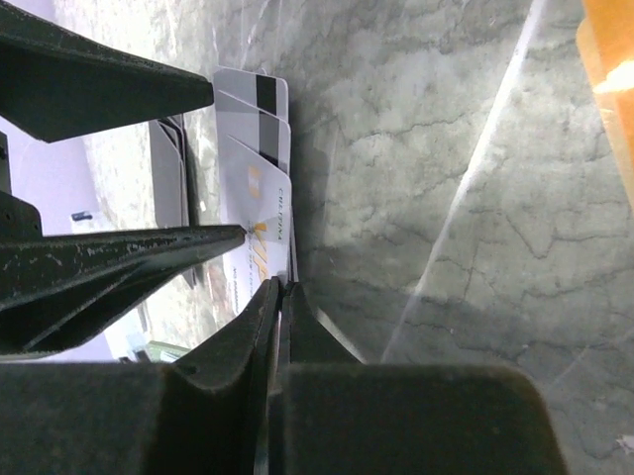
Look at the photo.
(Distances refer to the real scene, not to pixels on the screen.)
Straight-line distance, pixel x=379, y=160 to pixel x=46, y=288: 93 mm.
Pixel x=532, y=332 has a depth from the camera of 84 mm.
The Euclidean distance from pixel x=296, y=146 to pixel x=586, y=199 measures 88 mm.
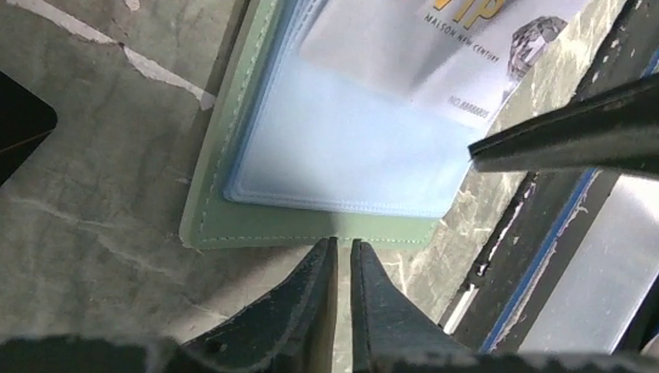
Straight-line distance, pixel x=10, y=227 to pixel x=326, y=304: 62 mm.
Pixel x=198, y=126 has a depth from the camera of 117 mm.
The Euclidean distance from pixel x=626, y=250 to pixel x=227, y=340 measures 470 mm.
